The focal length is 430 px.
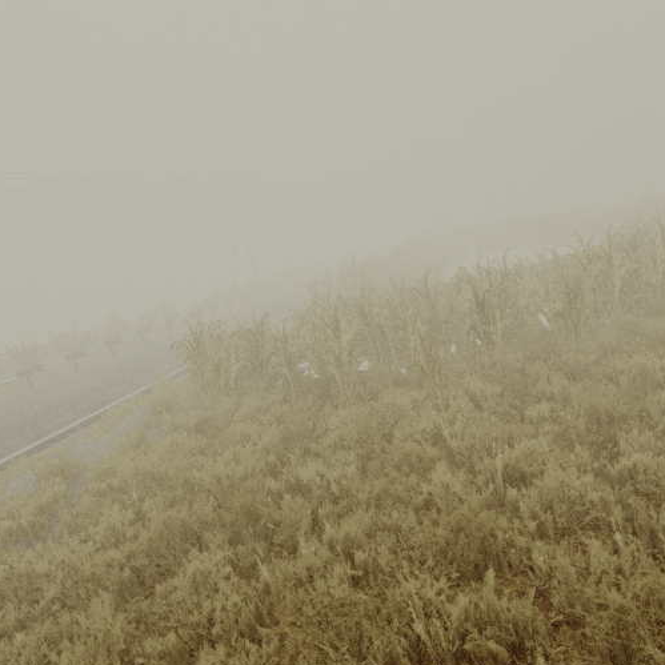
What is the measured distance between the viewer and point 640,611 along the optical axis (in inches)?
102

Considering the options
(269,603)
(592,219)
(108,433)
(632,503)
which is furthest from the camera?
(592,219)

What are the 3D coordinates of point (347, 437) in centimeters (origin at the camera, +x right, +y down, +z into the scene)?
(18, 137, 570)

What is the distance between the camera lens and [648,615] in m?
2.60

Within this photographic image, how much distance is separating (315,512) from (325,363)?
10.6 ft

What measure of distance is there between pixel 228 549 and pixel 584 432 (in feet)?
12.5

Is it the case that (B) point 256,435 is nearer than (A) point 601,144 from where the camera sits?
Yes

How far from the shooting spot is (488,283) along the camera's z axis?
9229 millimetres

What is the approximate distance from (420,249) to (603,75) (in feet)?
114

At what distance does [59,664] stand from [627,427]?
5.60 meters

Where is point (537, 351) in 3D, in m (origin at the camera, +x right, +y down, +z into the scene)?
(3.33, 0.29, 7.15)

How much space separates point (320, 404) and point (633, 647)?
15.9 ft

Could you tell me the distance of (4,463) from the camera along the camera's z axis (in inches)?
321

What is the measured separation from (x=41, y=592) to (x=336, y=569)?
3415 millimetres

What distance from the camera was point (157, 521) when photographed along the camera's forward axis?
167 inches

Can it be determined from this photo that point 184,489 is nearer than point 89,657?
No

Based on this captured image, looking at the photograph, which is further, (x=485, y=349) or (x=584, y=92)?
(x=584, y=92)

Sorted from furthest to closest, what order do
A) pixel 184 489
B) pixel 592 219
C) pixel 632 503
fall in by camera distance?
pixel 592 219 > pixel 184 489 > pixel 632 503

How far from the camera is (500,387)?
6376mm

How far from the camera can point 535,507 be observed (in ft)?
12.7

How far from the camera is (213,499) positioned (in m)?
5.06
